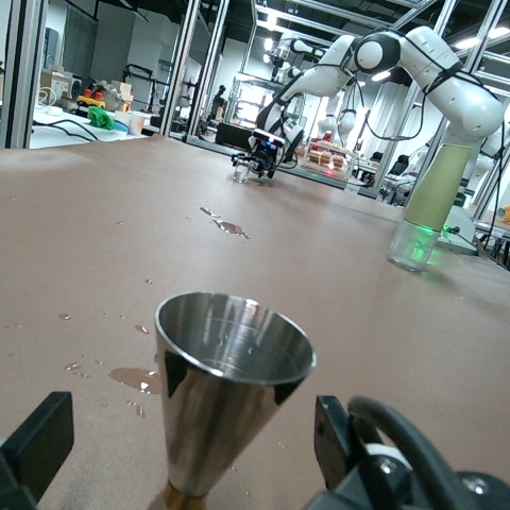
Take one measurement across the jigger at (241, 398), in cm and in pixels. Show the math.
Actual span ≈ 3.5 cm
Endpoints: (162, 402), (288, 397)
Apparent span = √((288 - 162)² + (402 - 397)²) = 126 px
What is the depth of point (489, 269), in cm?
101.3
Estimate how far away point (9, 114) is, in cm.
72.4
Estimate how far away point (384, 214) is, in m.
1.447
